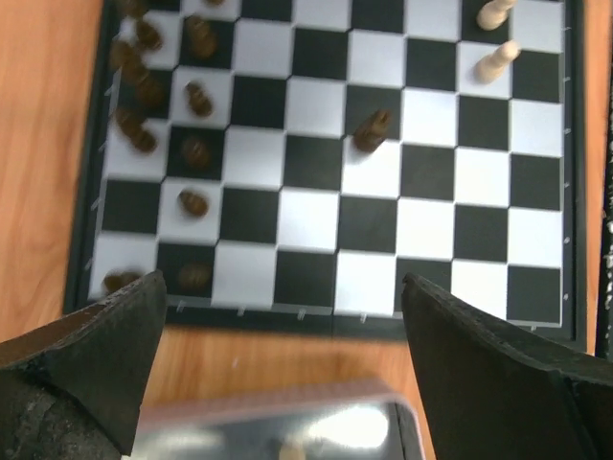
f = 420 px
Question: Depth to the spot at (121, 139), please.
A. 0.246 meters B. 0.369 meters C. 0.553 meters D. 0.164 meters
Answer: A

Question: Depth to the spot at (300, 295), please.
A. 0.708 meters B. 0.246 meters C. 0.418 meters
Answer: B

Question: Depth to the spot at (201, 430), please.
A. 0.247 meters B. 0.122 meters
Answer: A

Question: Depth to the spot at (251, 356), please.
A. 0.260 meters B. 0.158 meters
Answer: A

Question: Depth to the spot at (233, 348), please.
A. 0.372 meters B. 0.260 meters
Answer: B

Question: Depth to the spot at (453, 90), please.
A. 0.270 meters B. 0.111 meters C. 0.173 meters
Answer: A

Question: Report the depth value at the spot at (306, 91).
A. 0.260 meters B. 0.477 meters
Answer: A

